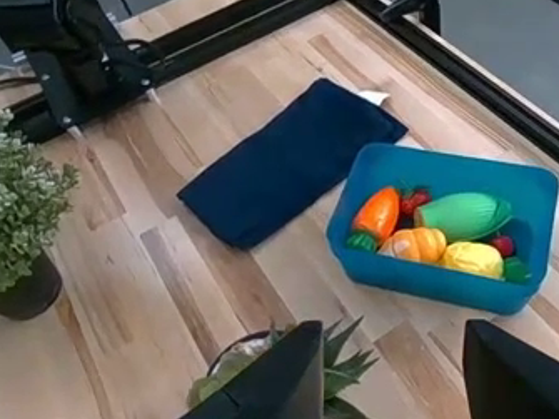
Test item: indicate whether the yellow lemon at 473,257 is located left or right of the gripper. right
how much further does the gripper need to advance to be level with the orange carrot at 376,212
Roughly is fine. approximately 16 in
Tell me whether the jaws would still fall short of the yellow lemon at 473,257 once pushed 5.7 in along their axis. yes
